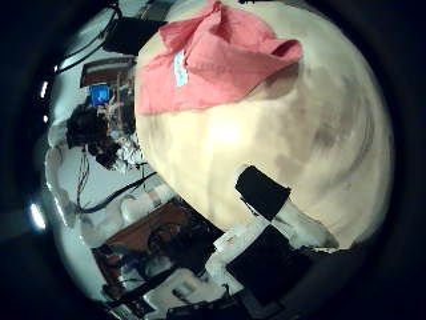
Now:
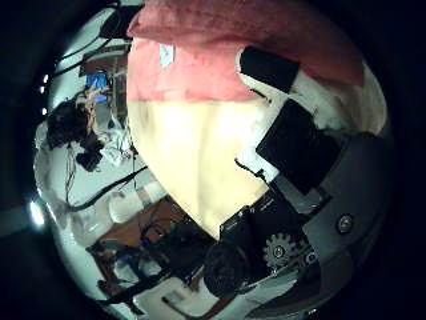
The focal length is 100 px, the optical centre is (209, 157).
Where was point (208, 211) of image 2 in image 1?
[214, 199]
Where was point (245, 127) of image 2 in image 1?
[234, 130]
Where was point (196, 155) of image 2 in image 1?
[203, 153]
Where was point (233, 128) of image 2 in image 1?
[227, 132]
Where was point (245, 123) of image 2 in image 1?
[234, 128]
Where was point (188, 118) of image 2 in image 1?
[197, 127]
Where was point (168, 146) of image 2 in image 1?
[180, 149]
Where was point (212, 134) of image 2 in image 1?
[214, 136]
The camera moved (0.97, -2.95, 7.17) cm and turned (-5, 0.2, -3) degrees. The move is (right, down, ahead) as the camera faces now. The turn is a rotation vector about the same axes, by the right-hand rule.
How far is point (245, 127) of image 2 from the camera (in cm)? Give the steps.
Match in image 1: (234, 130)
Lens distortion: small
With the camera's turn undone = (234, 130) rotated by (5, -0.2, 3) degrees = (236, 122)
Disparity in x = 236 - 245 = -9 px, too small to triangulate
Depth by eye ~ 10.4 cm
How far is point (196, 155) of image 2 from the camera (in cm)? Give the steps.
Match in image 1: (203, 153)
Lens distortion: small
With the camera's turn undone = (203, 153) rotated by (5, -0.2, 3) degrees = (203, 144)
Disparity in y = 144 - 155 = -11 px
Pixels from centre = 144 - 157 = -13 px
Depth = (focal length * move down - pixels from centre * move ahead) / disparity = (100 * (-2.95) - (-13) * 7.17) / (-11) = (-295 - (-93.21)) / (-11) = -201.79 / (-11) = 18.3 cm
